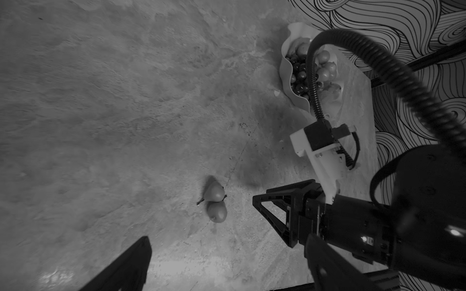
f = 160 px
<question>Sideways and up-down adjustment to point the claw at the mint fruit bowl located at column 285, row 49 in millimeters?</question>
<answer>127 to the right, then 111 up</answer>
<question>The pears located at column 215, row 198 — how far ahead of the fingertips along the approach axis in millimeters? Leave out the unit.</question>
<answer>136</answer>
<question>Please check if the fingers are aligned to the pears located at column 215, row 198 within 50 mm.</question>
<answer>No.</answer>
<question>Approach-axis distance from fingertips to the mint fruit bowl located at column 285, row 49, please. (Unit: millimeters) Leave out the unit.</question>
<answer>351</answer>
